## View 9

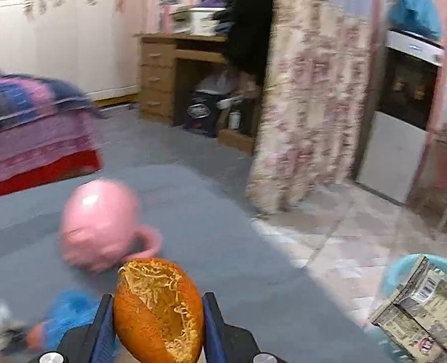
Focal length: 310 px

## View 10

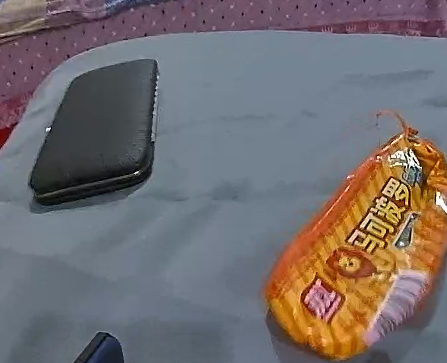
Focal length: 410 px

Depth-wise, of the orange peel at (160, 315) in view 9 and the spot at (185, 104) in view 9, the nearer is the orange peel at (160, 315) in view 9.
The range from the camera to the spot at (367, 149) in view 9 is 1.79 meters.
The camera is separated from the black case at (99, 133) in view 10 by 0.26 meters.
